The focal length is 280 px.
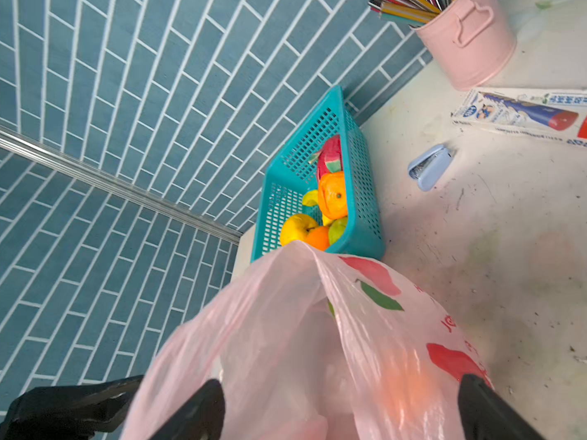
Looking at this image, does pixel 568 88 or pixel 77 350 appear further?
pixel 77 350

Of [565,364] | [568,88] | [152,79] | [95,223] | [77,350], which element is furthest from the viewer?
[95,223]

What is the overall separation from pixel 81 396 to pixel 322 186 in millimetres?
333

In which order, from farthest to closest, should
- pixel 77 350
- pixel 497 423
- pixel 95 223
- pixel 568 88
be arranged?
1. pixel 95 223
2. pixel 77 350
3. pixel 568 88
4. pixel 497 423

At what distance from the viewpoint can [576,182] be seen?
225mm

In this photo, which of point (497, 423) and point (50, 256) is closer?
point (497, 423)

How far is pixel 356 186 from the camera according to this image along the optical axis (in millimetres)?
370

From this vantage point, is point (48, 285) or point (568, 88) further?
point (48, 285)

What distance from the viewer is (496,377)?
0.221 metres

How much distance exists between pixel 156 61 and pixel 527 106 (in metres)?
0.650

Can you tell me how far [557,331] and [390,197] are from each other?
27.5 cm

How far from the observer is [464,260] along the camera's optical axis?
289 millimetres

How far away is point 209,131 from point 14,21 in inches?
13.55

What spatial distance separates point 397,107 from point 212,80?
38.6 centimetres

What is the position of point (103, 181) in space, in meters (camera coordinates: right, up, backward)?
(-0.525, 0.100, -0.896)

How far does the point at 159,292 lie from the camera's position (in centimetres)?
86.0

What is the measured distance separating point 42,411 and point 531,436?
0.265 meters

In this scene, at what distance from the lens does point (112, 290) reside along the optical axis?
801 millimetres

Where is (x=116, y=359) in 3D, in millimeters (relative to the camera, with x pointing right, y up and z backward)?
(-418, -317, -740)

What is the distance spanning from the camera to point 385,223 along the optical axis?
42.2 centimetres

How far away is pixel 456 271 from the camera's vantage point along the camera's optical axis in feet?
0.964

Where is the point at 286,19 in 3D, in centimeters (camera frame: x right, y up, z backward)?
(-0.7, 33.3, -51.9)

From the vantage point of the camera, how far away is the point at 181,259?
93.7cm
